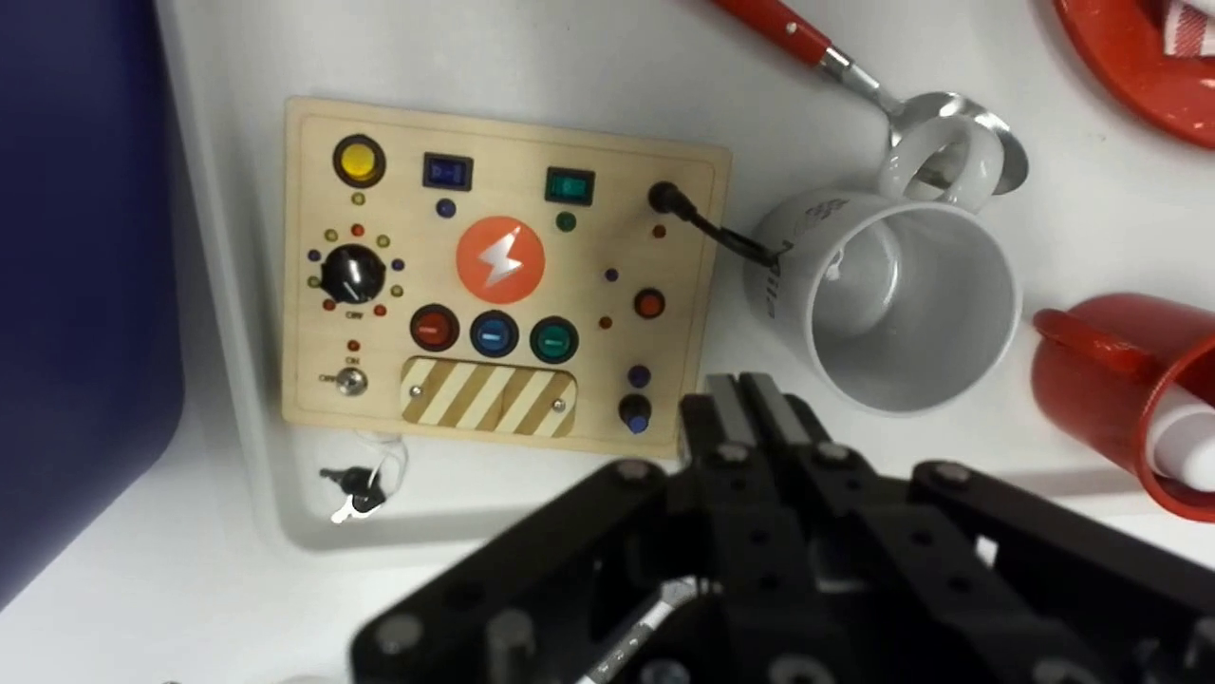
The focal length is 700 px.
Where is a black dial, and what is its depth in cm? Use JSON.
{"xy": [353, 273], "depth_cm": 30.8}
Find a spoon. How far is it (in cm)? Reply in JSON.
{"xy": [858, 80], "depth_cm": 31.8}
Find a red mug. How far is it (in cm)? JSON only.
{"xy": [1102, 370], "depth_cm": 30.6}
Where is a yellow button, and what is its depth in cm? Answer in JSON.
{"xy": [359, 161], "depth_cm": 30.0}
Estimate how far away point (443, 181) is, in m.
0.304
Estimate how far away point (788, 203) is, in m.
0.328
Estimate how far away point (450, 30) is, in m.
0.312
